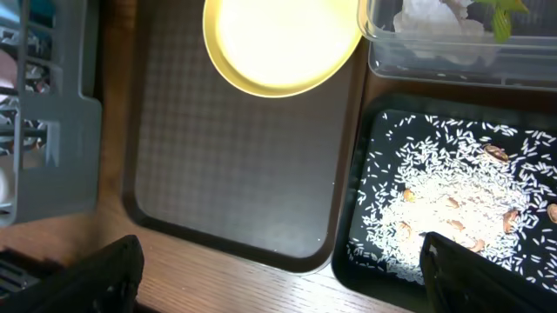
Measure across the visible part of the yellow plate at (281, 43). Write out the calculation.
Real span ≈ 16.4 cm
Edges: (207, 48), (353, 48)
Span in pixels = 353 − 207 = 146 px
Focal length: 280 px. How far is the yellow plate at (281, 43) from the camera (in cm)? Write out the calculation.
Depth = focal length × real span / span in pixels = 280 × 16.4 / 146 = 31.5 cm
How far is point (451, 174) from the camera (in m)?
0.265
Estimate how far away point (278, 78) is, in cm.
31.7
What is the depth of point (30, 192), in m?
0.341
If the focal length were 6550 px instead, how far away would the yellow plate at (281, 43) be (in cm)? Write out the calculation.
Depth = focal length × real span / span in pixels = 6550 × 16.4 / 146 = 735.8 cm
